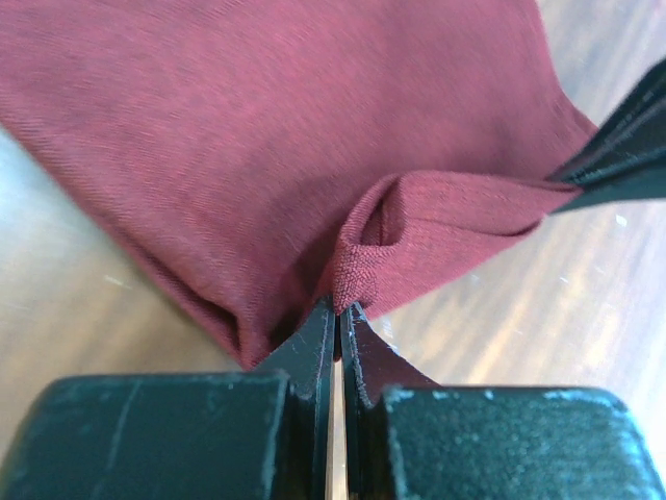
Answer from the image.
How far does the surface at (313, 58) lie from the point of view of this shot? 16.1 cm
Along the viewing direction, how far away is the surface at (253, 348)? 15.6 cm
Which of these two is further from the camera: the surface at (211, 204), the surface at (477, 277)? the surface at (477, 277)
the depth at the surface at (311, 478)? 6.4 cm
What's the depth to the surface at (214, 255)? 14.6 cm
